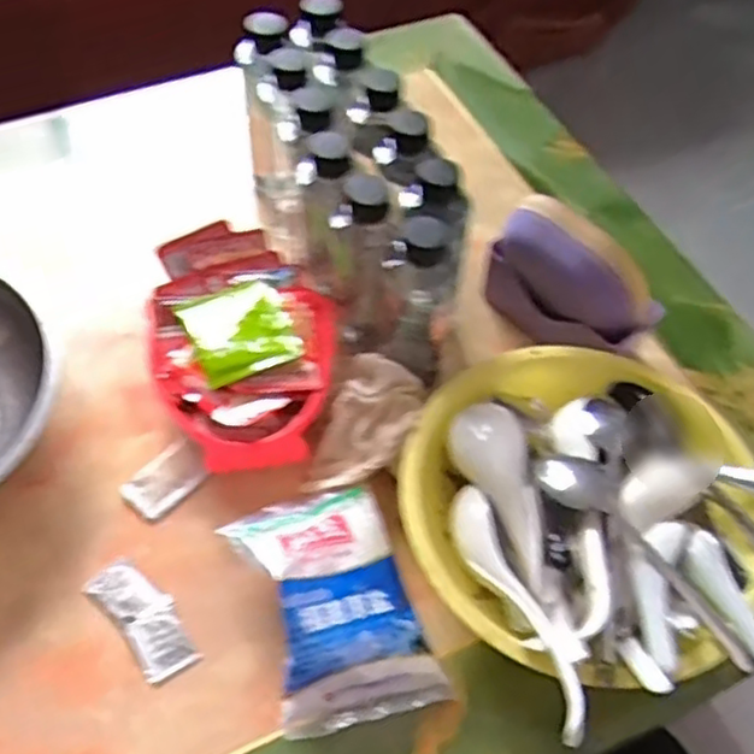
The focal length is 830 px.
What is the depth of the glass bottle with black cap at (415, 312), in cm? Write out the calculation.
Opposite edges: (429, 216), (410, 371)
Actual size: about 11.7 cm
Apparent size = sqrt((429 - 410)^2 + (371 - 216)^2) = 156 px
Distance = focal length * actual size / apparent size = 830 * 11.7 / 156 = 62.2 cm
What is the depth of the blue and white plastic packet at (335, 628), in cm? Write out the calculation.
Opposite edges: (300, 500), (371, 722)
Actual size: about 15.8 cm
Apparent size = sqrt((371 - 300)^2 + (722 - 500)^2) = 233 px
Distance = focal length * actual size / apparent size = 830 * 15.8 / 233 = 56.3 cm
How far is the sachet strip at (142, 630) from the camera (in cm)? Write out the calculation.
Opposite edges: (107, 566), (182, 670)
Actual size: about 8.9 cm
Apparent size = sqrt((182 - 107)^2 + (670 - 566)^2) = 128 px
Distance = focal length * actual size / apparent size = 830 * 8.9 / 128 = 57.7 cm
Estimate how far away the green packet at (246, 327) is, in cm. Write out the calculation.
Opposite edges: (192, 352), (291, 315)
Actual size: about 8.3 cm
Apparent size = sqrt((291 - 192)^2 + (352 - 315)^2) = 106 px
Distance = focal length * actual size / apparent size = 830 * 8.3 / 106 = 65.0 cm
